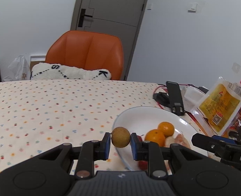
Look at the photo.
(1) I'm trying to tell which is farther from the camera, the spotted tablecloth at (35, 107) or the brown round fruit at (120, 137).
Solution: the spotted tablecloth
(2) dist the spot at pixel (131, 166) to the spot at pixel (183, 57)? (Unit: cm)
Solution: roughly 106.7 cm
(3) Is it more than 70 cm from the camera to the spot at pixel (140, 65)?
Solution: yep
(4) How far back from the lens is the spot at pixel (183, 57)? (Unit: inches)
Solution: roughly 38.8 in
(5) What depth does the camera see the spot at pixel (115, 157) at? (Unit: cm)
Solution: roughly 21.7 cm
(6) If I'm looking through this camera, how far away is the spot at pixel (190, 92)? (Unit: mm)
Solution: roughly 403 mm
